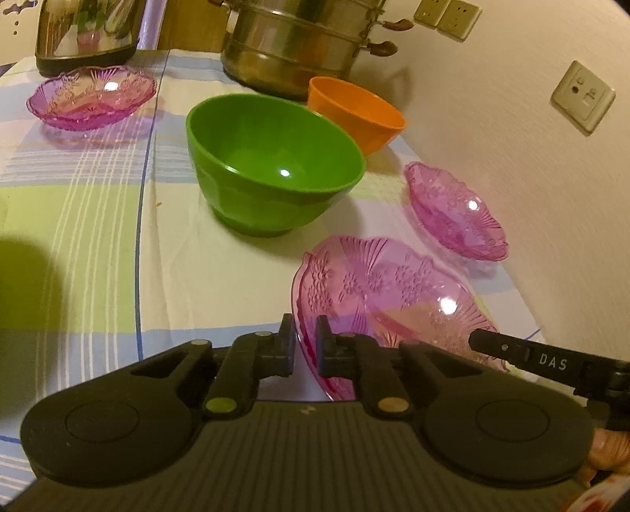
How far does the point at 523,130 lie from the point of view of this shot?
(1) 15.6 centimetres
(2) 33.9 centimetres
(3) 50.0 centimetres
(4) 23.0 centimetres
(2) 33.9 centimetres
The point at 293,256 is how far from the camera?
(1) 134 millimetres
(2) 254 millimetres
(2) 254 millimetres
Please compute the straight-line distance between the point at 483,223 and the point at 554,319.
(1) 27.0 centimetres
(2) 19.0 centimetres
(2) 19.0 centimetres
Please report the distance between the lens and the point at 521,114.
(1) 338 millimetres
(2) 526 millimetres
(1) 338 millimetres
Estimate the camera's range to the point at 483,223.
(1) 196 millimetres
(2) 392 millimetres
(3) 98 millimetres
(2) 392 millimetres
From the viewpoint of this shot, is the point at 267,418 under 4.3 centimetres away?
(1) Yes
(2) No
(2) No
